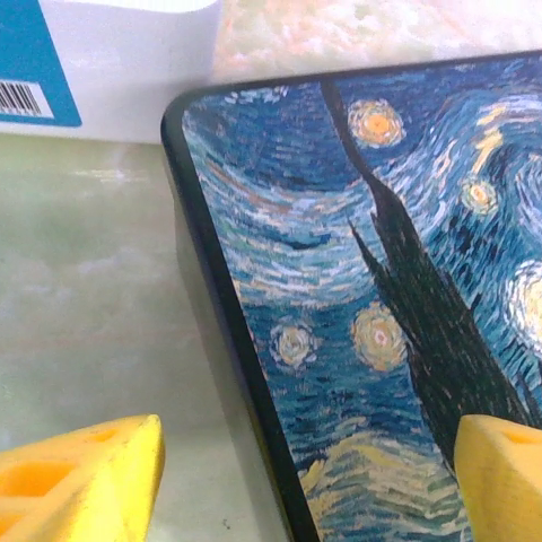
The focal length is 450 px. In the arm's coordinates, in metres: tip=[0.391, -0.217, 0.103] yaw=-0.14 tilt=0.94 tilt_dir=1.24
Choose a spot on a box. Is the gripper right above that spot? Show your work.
Box: pixel (69, 68)
Going straight down, the gripper lands at: (307, 409)
Error right in the image ≈ -0.078 m
Error up in the image ≈ 0.111 m
Image right, in the arm's axes = (cos(yaw), sin(yaw)) = (cos(-0.14), sin(-0.14)) = (0.990, -0.140)
Image up, in the arm's axes = (-sin(yaw), cos(yaw)) = (0.140, 0.990)
Move = error right × image right + error up × image up = -0.078 × (0.990, -0.140) + 0.111 × (0.140, 0.990) = (-0.062, 0.121) m
New position = tip + move = (0.391, -0.217) + (-0.062, 0.121) = (0.329, -0.096) m
Length of the move = √((-0.062)² + 0.121²) = 0.136 m
Lined up (within 0.02 m)? 0.136 ≥ 0.02, so no
